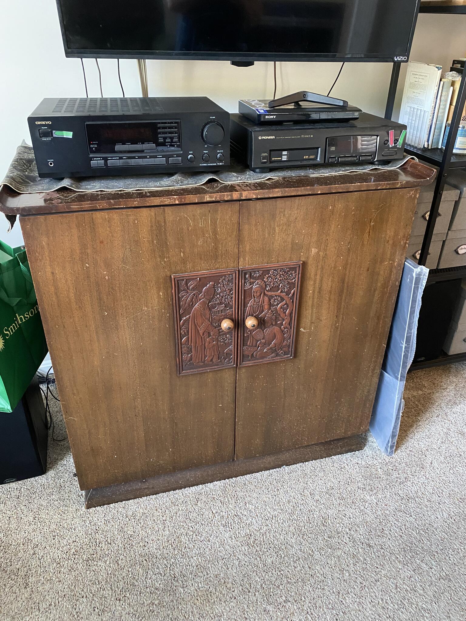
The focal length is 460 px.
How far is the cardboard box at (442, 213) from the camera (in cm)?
155.4
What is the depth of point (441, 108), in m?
1.490
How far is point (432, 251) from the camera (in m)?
1.622
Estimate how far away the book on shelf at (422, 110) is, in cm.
151.9
